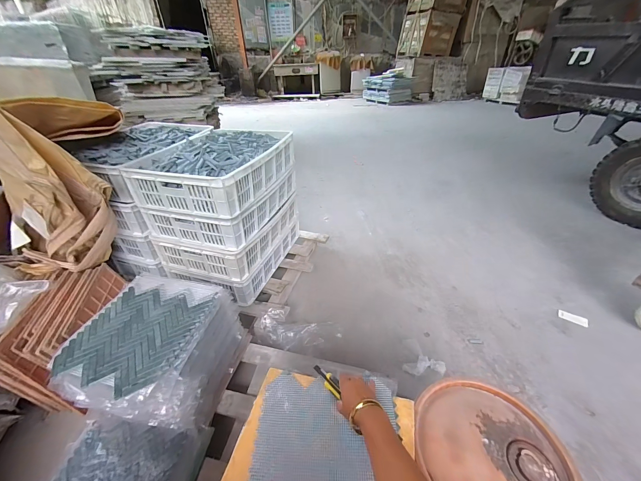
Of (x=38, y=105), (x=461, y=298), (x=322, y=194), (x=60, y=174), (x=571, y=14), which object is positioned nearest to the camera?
(x=38, y=105)

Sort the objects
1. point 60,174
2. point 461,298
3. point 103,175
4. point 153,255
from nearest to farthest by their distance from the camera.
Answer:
point 60,174 < point 103,175 < point 153,255 < point 461,298

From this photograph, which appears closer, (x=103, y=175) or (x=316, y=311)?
(x=103, y=175)

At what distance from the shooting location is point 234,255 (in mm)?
1036

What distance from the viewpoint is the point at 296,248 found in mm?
1579

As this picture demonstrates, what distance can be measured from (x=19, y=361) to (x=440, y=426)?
1085mm

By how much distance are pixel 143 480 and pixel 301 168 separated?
8.474 ft

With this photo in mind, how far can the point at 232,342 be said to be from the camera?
3.155ft

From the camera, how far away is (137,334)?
72.4 centimetres

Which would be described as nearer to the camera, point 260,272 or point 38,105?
point 38,105

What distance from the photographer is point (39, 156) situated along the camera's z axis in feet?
2.45

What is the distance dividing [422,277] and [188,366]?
3.788 ft

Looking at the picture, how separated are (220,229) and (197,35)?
2023 mm

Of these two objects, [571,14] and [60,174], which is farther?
[571,14]

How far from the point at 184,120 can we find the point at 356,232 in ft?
5.75

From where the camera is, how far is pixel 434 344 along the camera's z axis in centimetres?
110.4

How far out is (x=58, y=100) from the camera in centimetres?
78.8

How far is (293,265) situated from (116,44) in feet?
6.43

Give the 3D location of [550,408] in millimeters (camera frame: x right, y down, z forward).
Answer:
(743, 544, 891)

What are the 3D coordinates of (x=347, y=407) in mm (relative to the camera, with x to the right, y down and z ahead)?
(49, 302, 498)

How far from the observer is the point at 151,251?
1.18 meters

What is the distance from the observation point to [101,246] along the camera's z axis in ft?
3.33

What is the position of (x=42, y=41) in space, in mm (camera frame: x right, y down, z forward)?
(-1705, -1220, 1688)
